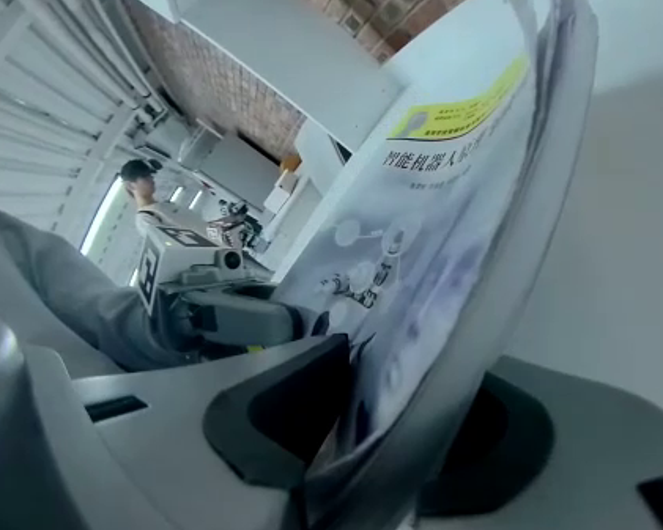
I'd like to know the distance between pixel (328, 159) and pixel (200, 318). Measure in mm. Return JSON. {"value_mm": 626}
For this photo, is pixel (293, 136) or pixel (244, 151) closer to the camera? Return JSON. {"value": "pixel (293, 136)"}
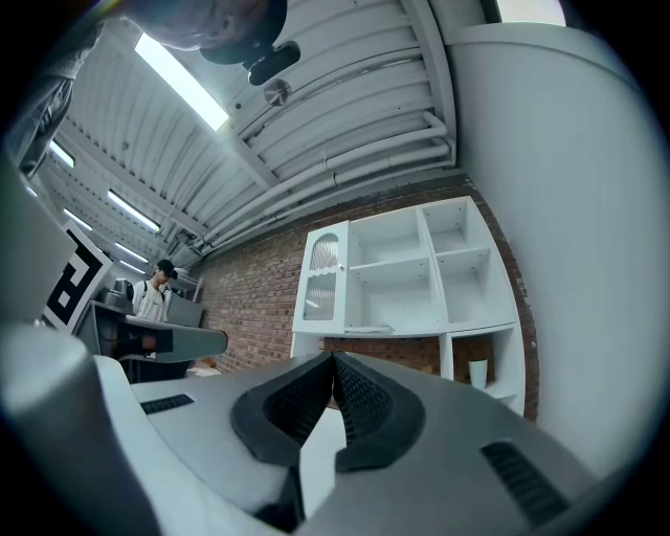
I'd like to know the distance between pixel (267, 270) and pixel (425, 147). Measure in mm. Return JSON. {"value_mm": 1935}
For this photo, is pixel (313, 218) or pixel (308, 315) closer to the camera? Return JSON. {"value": "pixel (308, 315)"}
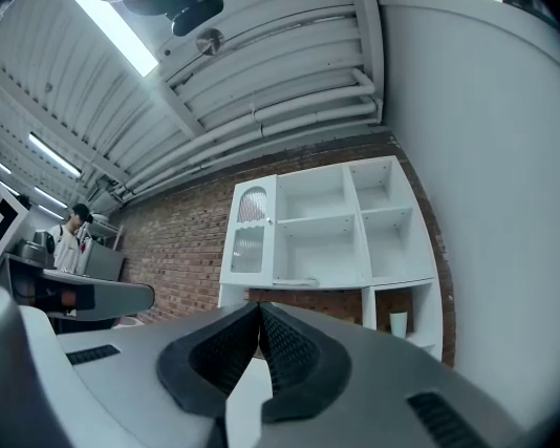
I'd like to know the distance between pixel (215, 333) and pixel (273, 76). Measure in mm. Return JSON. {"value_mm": 1768}
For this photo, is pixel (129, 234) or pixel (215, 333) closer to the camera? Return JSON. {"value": "pixel (215, 333)"}
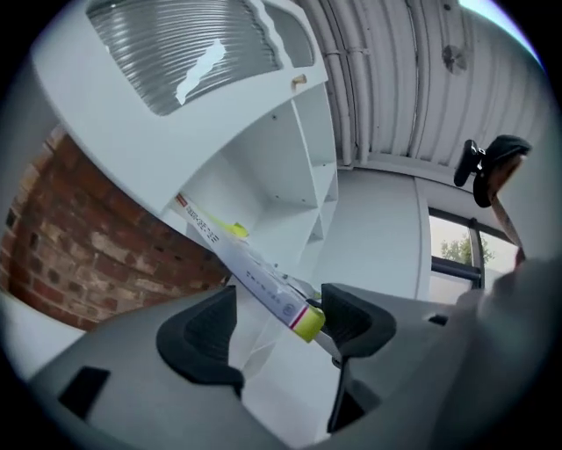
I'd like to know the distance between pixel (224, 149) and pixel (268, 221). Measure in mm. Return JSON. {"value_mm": 325}
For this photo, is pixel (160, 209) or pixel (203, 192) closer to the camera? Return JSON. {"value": "pixel (160, 209)"}
